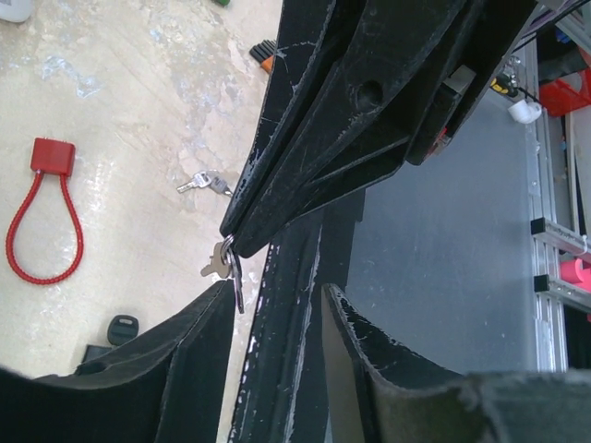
excess range of the spot at <184, 108> relative to the spot at <15, 287> (millimeters) = 129
lens-to-spot at <246, 110> distance (millimeters) = 522
closer: the spot at <359, 53> or the spot at <565, 344> = spot at <359, 53>
depth reading for the spot at <41, 104> (millimeters) = 403
sensor-to-spot at <63, 263> distance (millimeters) = 374
the spot at <63, 263> → the spot at <41, 104> length (millimeters) = 166
